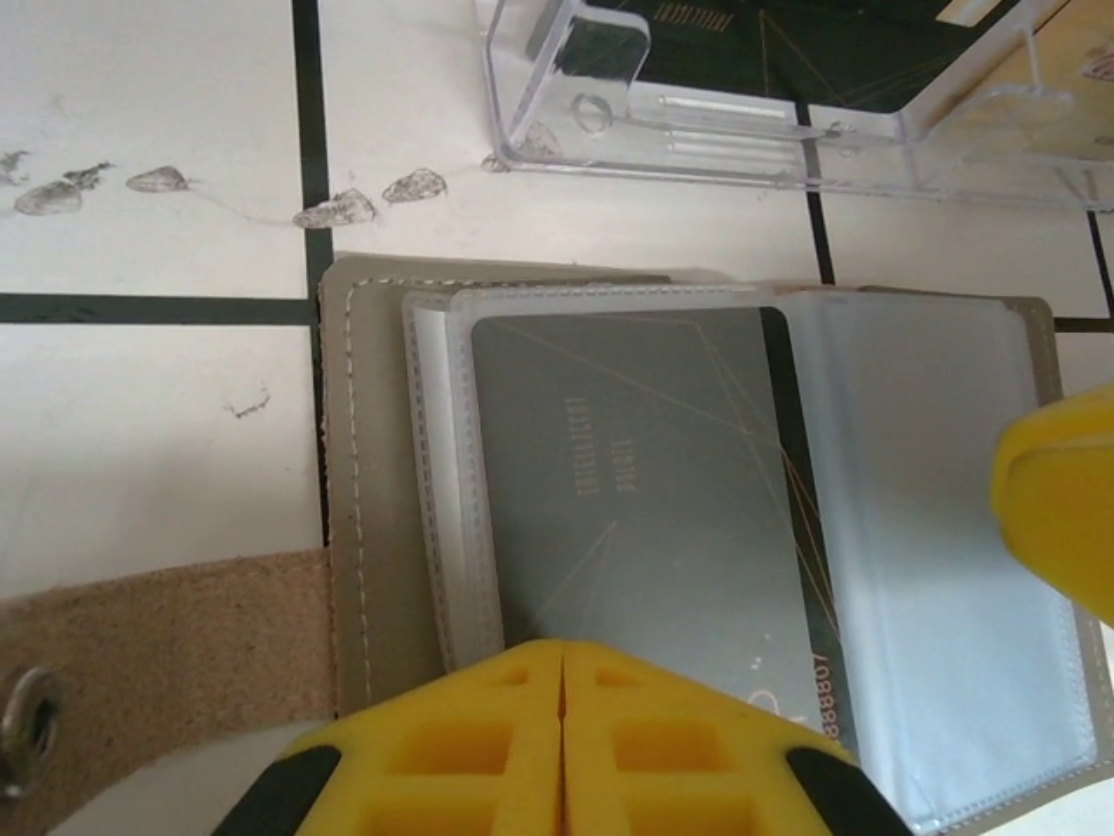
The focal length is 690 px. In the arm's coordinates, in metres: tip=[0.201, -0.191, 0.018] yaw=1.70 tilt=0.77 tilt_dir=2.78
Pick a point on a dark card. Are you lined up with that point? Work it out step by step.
Dark card: pixel (818, 33)
Going straight down, the gripper lands at: (534, 662)
Error right in the picture ≈ 0.046 m
Error up in the picture ≈ 0.109 m
Picture right, in the arm's axes = (cos(yaw), sin(yaw)) = (cos(1.70), sin(1.70)) = (-0.129, 0.992)
Picture up, in the arm's axes = (-sin(yaw), cos(yaw)) = (-0.992, -0.129)
Move = error right × picture right + error up × picture up = 0.046 × (-0.129, 0.992) + 0.109 × (-0.992, -0.129) = (-0.114, 0.032) m
Goal = tip + move = (0.201, -0.191) + (-0.114, 0.032) = (0.087, -0.159) m
Length of the move = √((-0.114)² + 0.032²) = 0.118 m
Lined up (within 0.02 m)? 0.118 ≥ 0.02, so no
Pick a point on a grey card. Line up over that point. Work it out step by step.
Grey card: pixel (644, 471)
Going straight down, the gripper lands at: (534, 662)
Error right in the picture ≈ 0.014 m
Error up in the picture ≈ 0.028 m
Picture right, in the arm's axes = (cos(yaw), sin(yaw)) = (cos(1.70), sin(1.70)) = (-0.129, 0.992)
Picture up, in the arm's axes = (-sin(yaw), cos(yaw)) = (-0.992, -0.129)
Move = error right × picture right + error up × picture up = 0.014 × (-0.129, 0.992) + 0.028 × (-0.992, -0.129) = (-0.030, 0.010) m
Goal = tip + move = (0.201, -0.191) + (-0.030, 0.010) = (0.171, -0.181) m
Length of the move = √((-0.030)² + 0.010²) = 0.032 m
Lined up already (within 0.02 m)? 0.032 ≥ 0.02, so no
